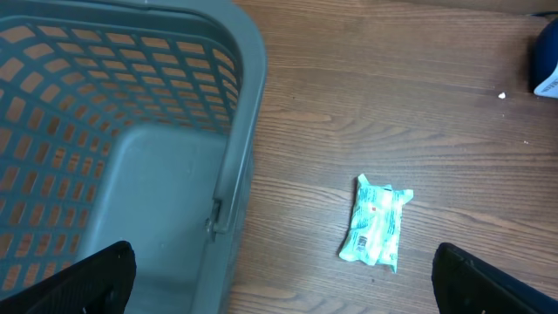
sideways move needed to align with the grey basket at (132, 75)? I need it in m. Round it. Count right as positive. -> -0.17
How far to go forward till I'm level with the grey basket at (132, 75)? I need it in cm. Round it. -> 25
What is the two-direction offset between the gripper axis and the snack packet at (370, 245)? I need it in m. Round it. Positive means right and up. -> 0.13, -0.22
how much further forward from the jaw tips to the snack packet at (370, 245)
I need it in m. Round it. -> 0.24
